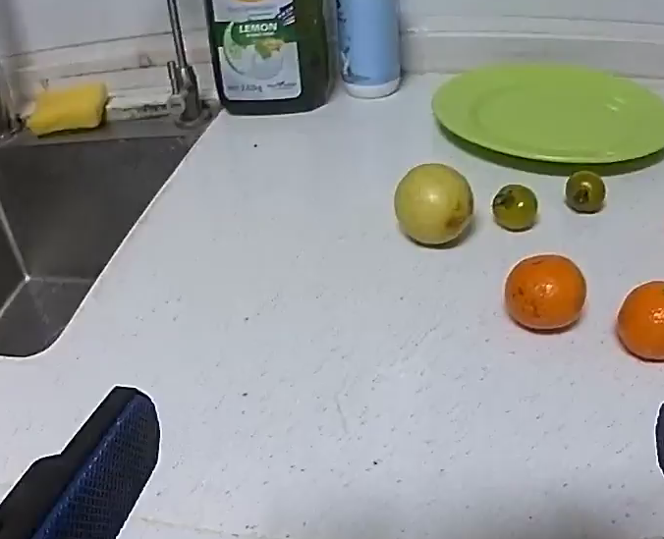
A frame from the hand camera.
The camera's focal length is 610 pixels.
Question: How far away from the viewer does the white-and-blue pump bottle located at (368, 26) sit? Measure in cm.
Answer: 53.8cm

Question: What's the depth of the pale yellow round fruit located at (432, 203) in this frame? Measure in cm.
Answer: 35.0cm

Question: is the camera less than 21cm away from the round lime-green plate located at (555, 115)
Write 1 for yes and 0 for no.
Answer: 0

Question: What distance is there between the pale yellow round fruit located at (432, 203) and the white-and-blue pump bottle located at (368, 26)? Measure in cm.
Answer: 26.9cm

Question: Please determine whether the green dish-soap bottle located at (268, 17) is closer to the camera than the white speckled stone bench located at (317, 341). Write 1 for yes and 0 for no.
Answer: 0

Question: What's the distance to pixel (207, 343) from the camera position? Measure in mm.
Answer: 325mm

